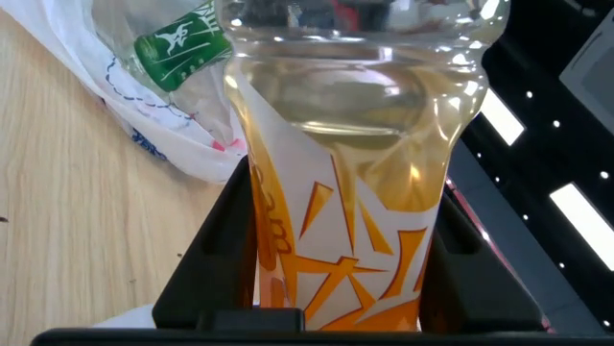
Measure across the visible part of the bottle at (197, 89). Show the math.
True size ~ 16.4 cm
Edges: (164, 27), (225, 142)
Size in the image = sqrt((225 - 164)**2 + (142 - 27)**2) = 130 px
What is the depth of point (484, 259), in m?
0.078
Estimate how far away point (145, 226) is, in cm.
25.4
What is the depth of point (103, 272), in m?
0.195
